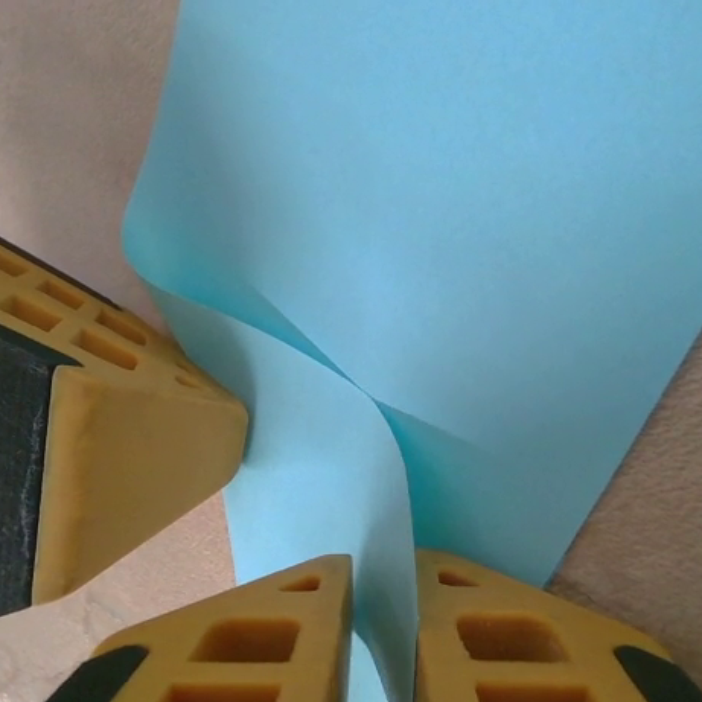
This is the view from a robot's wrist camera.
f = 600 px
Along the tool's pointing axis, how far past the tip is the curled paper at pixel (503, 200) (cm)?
0.8 cm.
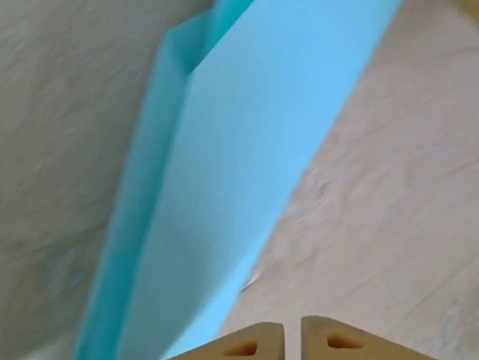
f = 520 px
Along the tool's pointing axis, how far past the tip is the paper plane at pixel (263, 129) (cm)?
4.0 cm.
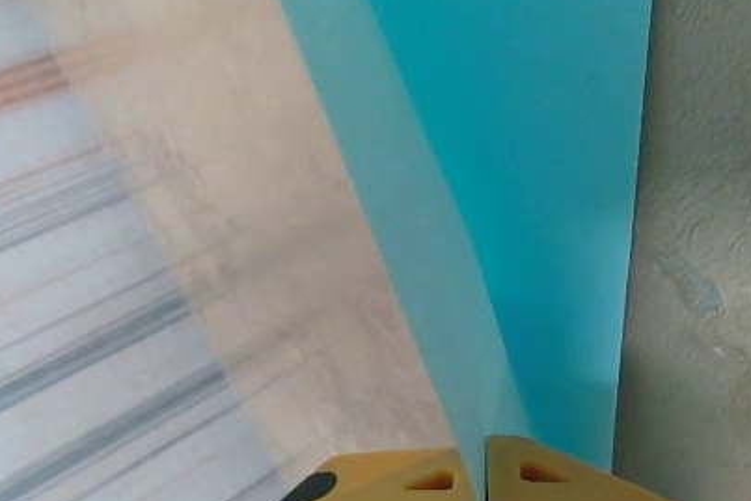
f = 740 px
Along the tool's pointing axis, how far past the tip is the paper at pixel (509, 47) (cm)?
6.4 cm.
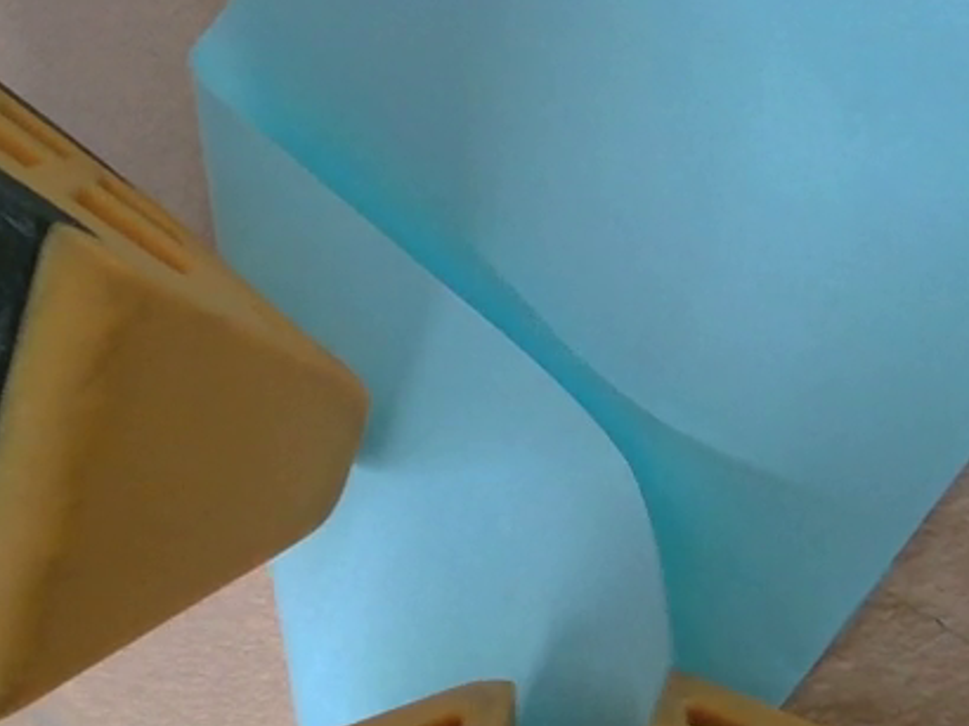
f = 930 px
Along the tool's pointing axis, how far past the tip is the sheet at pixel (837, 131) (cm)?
1.7 cm.
